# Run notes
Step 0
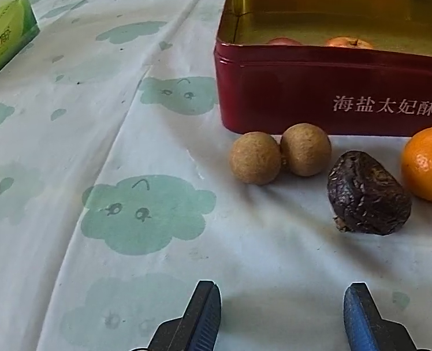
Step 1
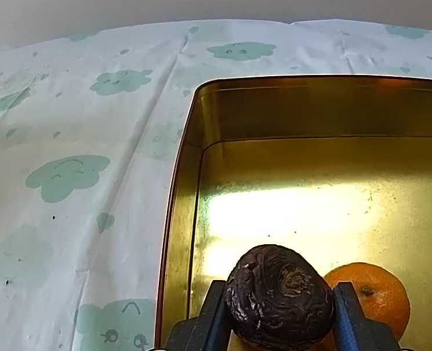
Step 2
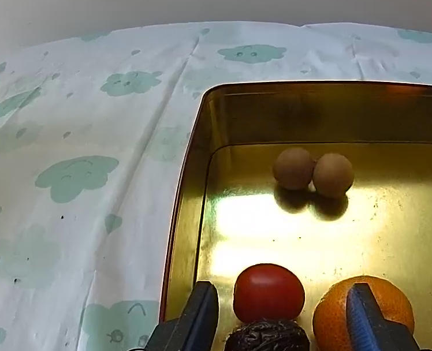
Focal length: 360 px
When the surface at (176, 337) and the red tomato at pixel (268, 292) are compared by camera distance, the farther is the red tomato at pixel (268, 292).
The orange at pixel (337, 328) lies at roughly 5 inches from the camera.
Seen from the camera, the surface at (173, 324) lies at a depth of 4 inches.
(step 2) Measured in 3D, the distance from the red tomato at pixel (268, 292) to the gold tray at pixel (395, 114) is 6 inches.
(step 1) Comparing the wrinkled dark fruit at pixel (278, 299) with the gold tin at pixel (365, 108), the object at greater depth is the gold tin.
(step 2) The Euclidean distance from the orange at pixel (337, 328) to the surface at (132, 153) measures 7 inches.
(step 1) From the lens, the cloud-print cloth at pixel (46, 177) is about 10 inches away.
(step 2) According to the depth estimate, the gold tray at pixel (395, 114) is 8 inches from the camera.
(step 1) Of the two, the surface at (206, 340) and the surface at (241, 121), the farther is the surface at (241, 121).
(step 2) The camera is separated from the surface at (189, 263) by 6 inches.
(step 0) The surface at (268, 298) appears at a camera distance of 5 inches.
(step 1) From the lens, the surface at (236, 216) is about 8 inches away.
